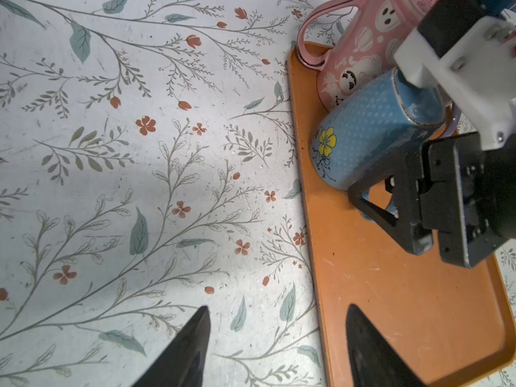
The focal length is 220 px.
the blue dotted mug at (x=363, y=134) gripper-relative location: Right 72 mm, up 49 mm, forward 116 mm
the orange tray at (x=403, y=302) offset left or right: Right 140 mm
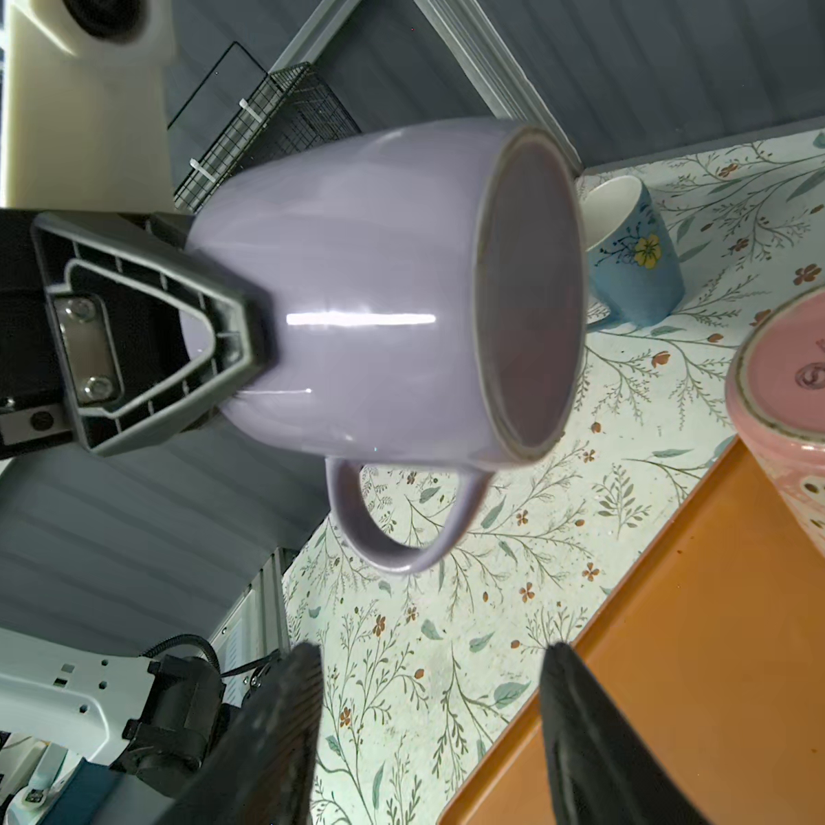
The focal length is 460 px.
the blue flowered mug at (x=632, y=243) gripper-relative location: Right 157 mm, up 30 mm, forward 305 mm
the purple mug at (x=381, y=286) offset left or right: Left 9 mm
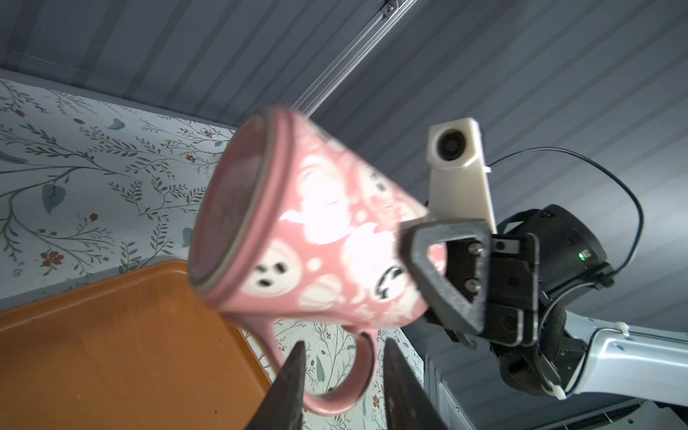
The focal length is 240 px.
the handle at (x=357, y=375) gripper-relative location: Right 9 mm, down 57 mm, forward 27 mm
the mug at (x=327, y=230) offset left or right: Left 5 mm
